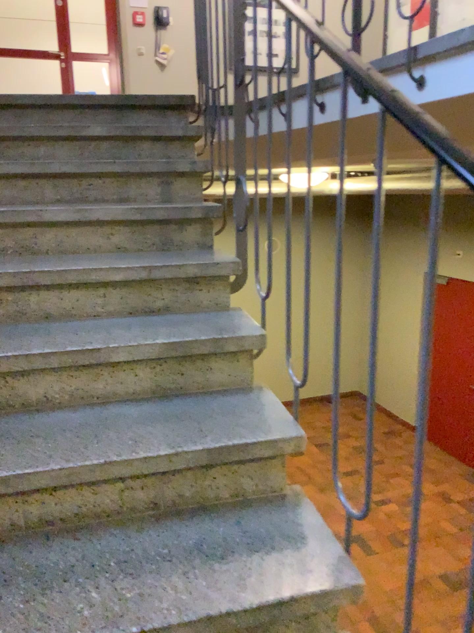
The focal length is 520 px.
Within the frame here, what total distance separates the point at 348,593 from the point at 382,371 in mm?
663

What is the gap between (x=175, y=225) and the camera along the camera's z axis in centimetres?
195

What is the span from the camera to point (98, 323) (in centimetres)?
159

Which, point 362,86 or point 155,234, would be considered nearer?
point 362,86

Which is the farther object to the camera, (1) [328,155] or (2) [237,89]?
(1) [328,155]

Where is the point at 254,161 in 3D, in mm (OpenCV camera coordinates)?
(86, -697, 2461)

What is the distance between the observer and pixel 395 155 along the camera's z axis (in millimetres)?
2457

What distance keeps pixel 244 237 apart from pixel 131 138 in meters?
0.98

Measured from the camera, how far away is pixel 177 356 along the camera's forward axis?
1439mm

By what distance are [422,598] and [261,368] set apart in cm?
362

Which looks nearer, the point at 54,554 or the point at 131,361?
the point at 54,554

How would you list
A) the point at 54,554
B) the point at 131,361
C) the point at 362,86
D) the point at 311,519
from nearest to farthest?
the point at 54,554, the point at 311,519, the point at 362,86, the point at 131,361

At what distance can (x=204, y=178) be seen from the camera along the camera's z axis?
7.03 ft

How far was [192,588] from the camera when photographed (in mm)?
986

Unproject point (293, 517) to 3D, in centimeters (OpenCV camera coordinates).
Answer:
(13, 47, 120)

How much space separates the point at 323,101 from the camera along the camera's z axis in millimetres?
2127

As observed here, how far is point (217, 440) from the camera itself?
120 centimetres

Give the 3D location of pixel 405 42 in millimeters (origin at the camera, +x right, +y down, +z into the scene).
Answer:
(560, -885, 1737)

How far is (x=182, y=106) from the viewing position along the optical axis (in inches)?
104

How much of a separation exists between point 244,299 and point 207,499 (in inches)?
29.2

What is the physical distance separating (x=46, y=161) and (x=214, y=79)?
2.45 feet

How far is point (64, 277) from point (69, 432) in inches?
21.9

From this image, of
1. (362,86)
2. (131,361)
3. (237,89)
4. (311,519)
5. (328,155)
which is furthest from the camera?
(328,155)
